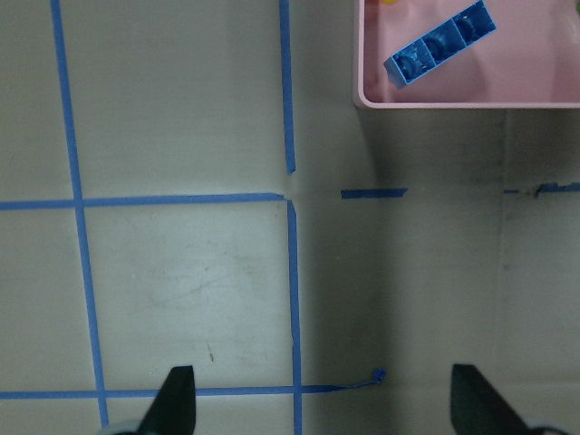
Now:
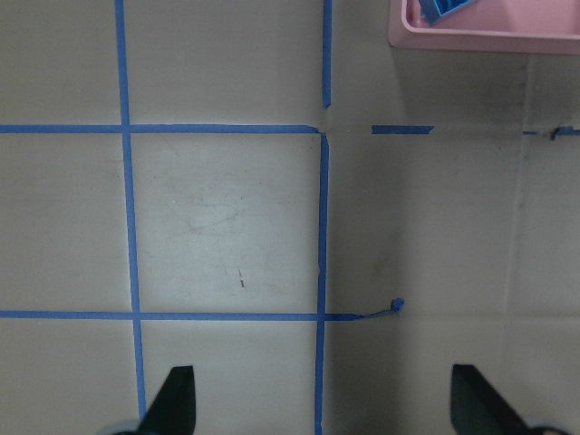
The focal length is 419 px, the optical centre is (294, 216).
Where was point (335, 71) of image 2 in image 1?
[299, 134]
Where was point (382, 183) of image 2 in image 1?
[355, 249]
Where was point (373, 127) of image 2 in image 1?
[343, 192]
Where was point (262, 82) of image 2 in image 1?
[221, 148]
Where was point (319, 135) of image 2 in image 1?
[285, 202]
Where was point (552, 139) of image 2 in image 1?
[535, 196]
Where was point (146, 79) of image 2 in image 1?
[97, 150]
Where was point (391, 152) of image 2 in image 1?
[363, 217]
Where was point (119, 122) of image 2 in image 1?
[71, 197]
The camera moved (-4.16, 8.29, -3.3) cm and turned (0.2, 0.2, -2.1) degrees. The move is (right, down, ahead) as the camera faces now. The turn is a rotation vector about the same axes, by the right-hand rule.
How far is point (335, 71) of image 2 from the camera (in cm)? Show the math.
In image 1: (299, 134)
Lens distortion: small
With the camera's turn undone = (299, 134) rotated by (-0.2, -0.2, 2.1) degrees = (301, 136)
Shift in y = 136 - 71 = 65 px
Pixels from centre = 136 - 216 = -80 px
Depth = (focal length * move down - pixels from centre * move ahead) / shift = (419 * 8.29 - (-80) * (-3.3)) / 65 = (3473.51 - 264) / 65 = 3209.51 / 65 = 49.4 cm
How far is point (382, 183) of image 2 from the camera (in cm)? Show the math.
In image 1: (355, 249)
Lens distortion: small
With the camera's turn undone = (355, 249) rotated by (-0.2, -0.2, 2.1) degrees = (352, 253)
Shift in y = 253 - 183 = 70 px
Pixels from centre = 253 - 216 = 37 px
Depth = (focal length * move down - pixels from centre * move ahead) / shift = (419 * 8.29 - 37 * (-3.3)) / 70 = (3473.51 - (-122.1)) / 70 = 3595.61 / 70 = 51.4 cm
